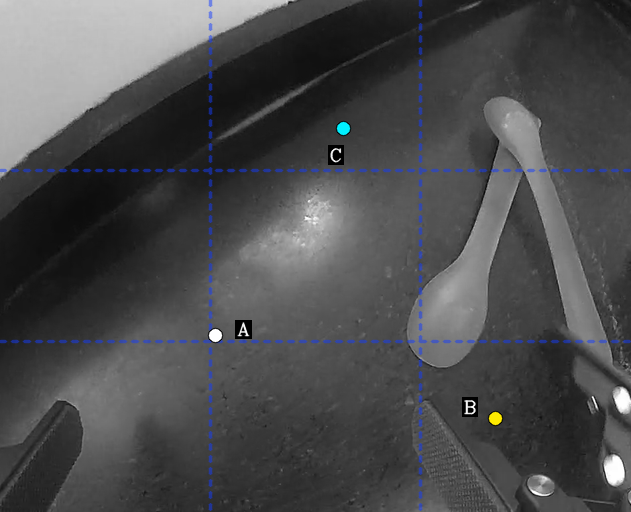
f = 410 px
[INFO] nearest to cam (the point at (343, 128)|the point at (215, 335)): The point at (215, 335).
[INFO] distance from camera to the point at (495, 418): 146 mm.
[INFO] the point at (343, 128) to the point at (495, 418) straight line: 148 mm.
